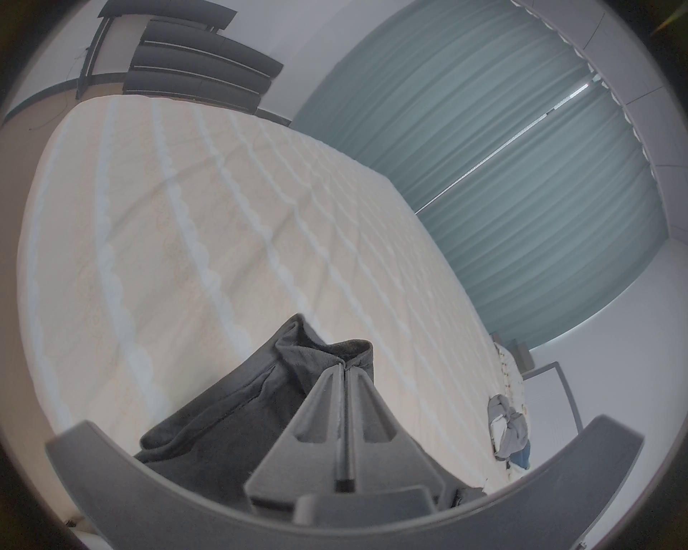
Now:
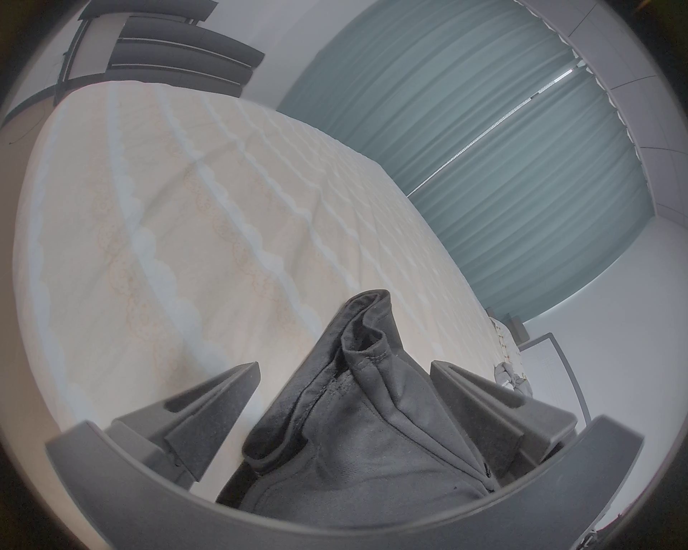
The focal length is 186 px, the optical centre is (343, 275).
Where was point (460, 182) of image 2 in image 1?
[473, 200]
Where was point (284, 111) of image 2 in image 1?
[302, 121]
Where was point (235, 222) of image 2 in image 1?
[187, 240]
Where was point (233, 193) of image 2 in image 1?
[194, 210]
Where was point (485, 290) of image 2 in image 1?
[493, 314]
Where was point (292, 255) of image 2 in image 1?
[237, 274]
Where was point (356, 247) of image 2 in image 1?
[323, 267]
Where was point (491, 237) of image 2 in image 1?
[502, 259]
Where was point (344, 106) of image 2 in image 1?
[360, 120]
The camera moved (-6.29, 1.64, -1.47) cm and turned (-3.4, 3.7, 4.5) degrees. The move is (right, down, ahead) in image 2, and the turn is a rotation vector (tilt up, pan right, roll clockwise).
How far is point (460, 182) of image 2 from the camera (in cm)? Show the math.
Same point in image 1: (473, 200)
Lens distortion: too large to triangulate
Depth: about 121.9 cm
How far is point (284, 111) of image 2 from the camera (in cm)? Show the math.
Same point in image 1: (302, 121)
Lens distortion: too large to triangulate
Depth: about 147.2 cm
